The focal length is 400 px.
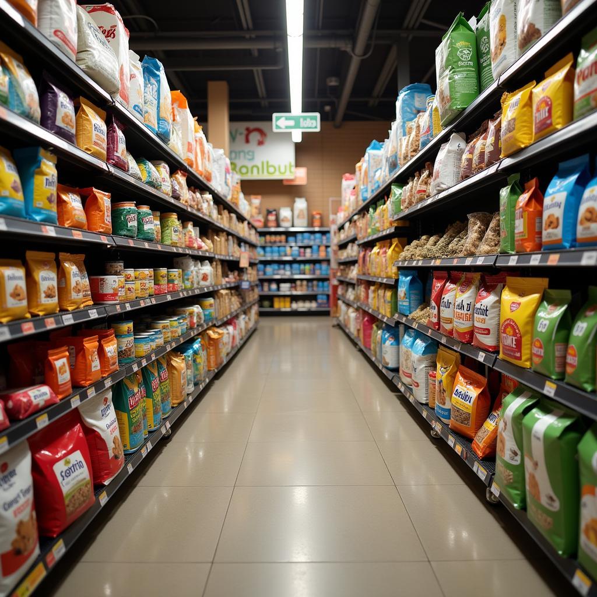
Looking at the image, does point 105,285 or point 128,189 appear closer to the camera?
point 105,285

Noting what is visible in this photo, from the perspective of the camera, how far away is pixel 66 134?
1672mm

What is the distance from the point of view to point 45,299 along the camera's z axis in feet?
5.05

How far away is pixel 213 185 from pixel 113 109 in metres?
2.28

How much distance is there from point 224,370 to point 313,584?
3.52 metres

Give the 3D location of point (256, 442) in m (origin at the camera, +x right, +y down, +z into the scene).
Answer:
(-0.28, 0.97, 2.72)

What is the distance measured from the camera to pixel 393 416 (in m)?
3.18

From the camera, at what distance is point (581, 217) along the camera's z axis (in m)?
1.31

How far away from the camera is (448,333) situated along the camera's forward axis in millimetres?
2459

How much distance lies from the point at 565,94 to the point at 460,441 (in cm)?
168

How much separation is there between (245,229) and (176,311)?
12.4ft

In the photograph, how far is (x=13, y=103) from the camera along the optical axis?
53.2 inches

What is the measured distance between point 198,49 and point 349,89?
3029 mm

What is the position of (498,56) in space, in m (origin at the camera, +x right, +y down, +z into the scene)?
(0.94, -1.14, 1.89)

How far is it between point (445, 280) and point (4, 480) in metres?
2.40

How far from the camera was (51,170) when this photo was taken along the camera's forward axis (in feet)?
5.11

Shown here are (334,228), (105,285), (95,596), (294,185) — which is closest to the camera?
(95,596)

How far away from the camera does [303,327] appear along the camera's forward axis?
8.58 metres

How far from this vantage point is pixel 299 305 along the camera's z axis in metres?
10.8

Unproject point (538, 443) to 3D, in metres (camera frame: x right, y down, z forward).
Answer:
(0.83, 0.50, 1.39)

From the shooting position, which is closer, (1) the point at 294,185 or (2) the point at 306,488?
(2) the point at 306,488

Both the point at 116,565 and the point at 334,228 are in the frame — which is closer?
the point at 116,565

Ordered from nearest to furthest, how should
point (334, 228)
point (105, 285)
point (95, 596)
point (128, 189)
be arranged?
point (95, 596) → point (105, 285) → point (128, 189) → point (334, 228)
